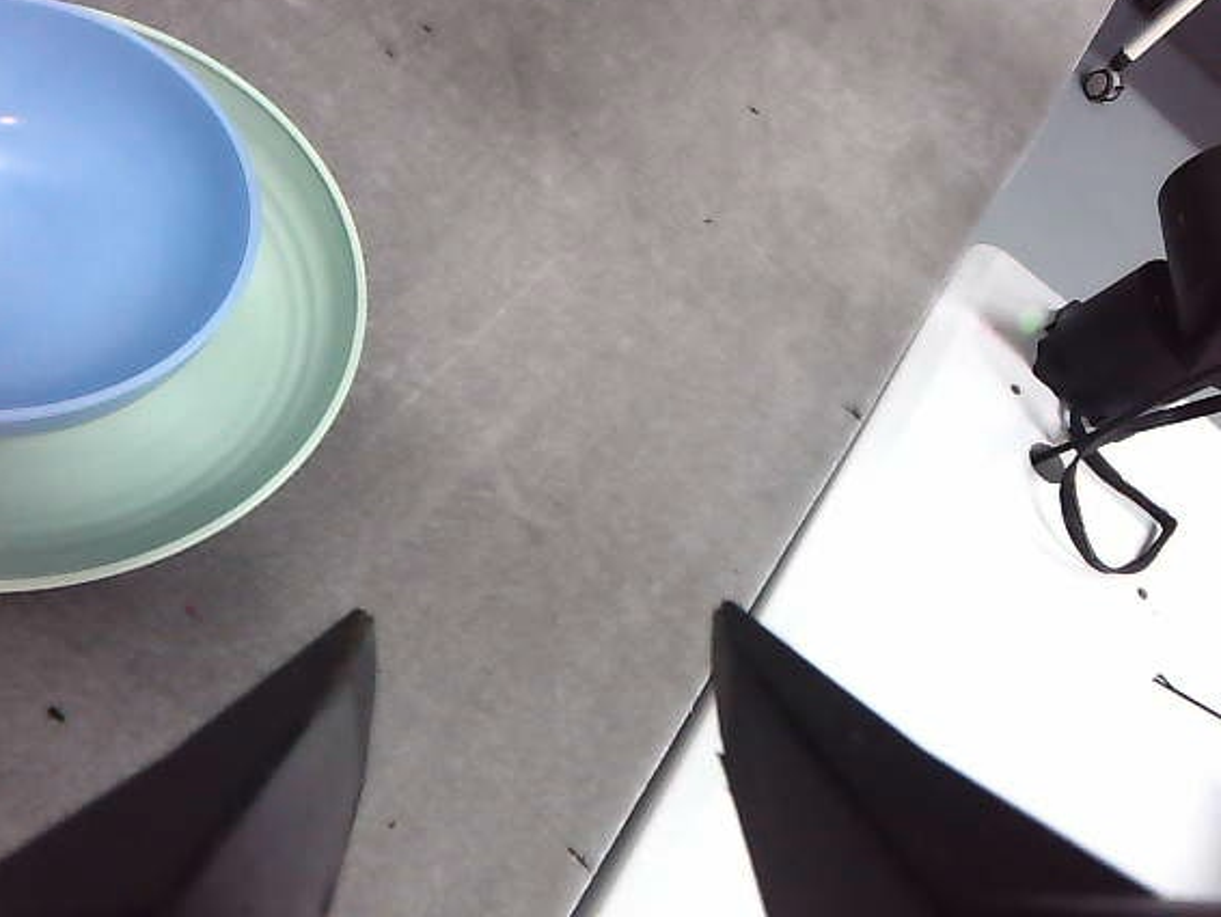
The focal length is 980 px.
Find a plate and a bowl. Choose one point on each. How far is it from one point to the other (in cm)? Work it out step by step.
Plate: at (87, 501), depth ≈ 26.4 cm
Bowl: at (52, 216), depth ≈ 28.4 cm
Offset across the image ≈ 8.2 cm
Depth offset = 28.4 − 26.4 = 2.0 cm
Straight-line distance = √(offset across the image² + depth offset²) = √(8.2² + 2.0²) = 8.4 cm
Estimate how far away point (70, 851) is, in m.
0.07
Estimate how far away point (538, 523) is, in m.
0.35
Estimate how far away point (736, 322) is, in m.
0.43
